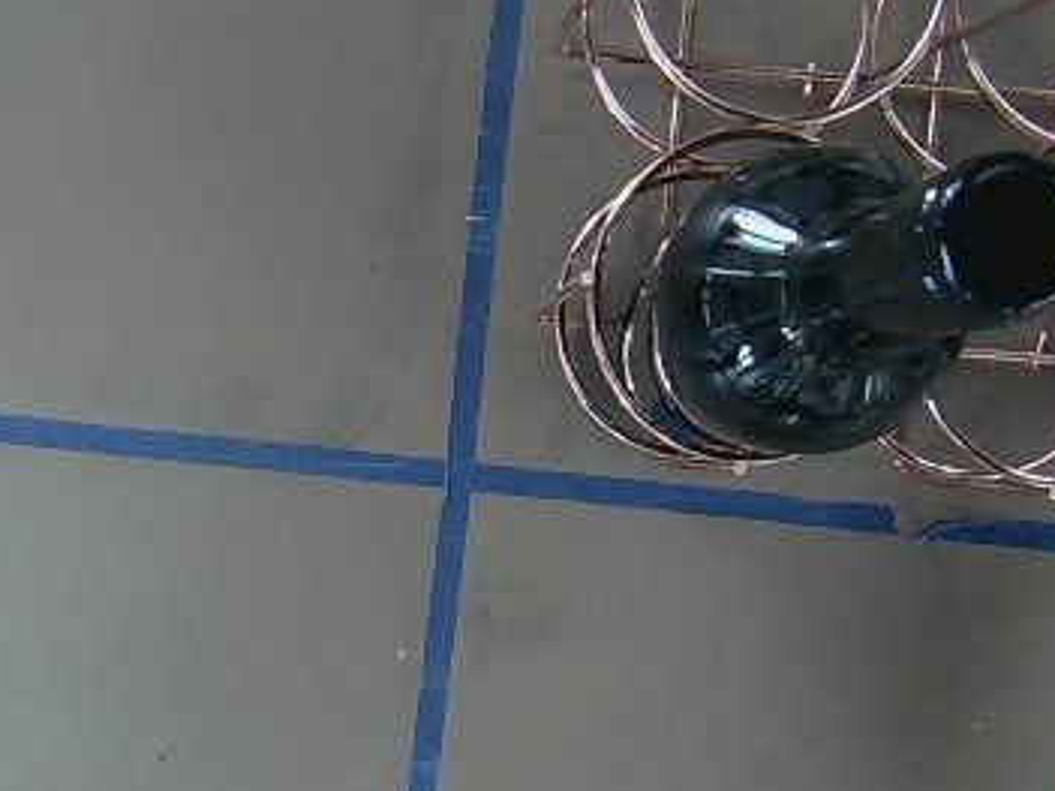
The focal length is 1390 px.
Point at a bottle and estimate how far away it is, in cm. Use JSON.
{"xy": [828, 281], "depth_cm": 27.8}
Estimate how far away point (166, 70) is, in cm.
46.8
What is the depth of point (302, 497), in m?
0.483
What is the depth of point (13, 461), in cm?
48.0
